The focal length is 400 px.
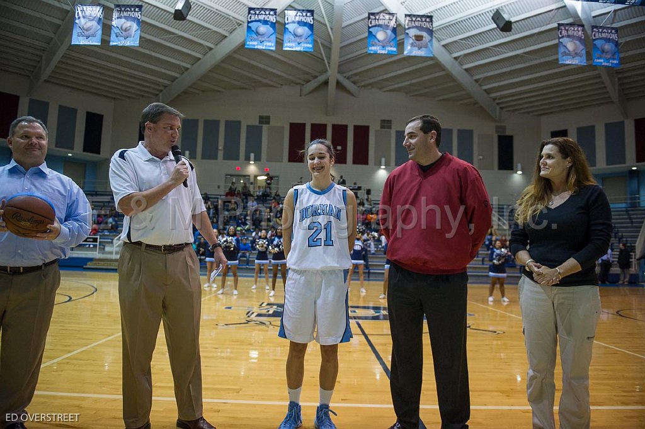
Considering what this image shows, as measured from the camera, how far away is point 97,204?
21.2 meters

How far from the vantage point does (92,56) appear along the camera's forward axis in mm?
18719

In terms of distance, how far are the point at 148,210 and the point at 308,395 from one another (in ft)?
6.42

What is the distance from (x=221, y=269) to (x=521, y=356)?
12.6 feet

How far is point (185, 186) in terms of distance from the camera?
2602 millimetres

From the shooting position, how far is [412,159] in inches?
103

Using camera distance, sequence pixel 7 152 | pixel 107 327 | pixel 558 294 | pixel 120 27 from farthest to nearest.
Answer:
pixel 7 152 > pixel 120 27 > pixel 107 327 > pixel 558 294

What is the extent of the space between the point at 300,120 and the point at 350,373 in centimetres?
2101

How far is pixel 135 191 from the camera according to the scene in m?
2.39

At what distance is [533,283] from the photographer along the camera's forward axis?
2.49m

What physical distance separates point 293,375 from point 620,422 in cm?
236

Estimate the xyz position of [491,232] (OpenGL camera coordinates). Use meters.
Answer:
(4.74, -0.49, -11.30)

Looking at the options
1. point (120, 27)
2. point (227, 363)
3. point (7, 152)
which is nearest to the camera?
point (227, 363)

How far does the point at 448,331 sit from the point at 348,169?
2158cm

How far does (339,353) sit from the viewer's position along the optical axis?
15.2 feet

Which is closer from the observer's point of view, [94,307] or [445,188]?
[445,188]

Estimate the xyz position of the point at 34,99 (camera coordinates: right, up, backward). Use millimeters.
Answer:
(-14908, 5976, -20906)

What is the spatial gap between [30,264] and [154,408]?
1.31 meters

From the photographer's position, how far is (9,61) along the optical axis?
1911 cm

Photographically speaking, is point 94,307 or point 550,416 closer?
point 550,416

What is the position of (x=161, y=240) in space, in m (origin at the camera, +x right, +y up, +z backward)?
(-0.97, -0.16, -2.42)

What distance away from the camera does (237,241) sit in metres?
11.0

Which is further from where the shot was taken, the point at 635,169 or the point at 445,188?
the point at 635,169
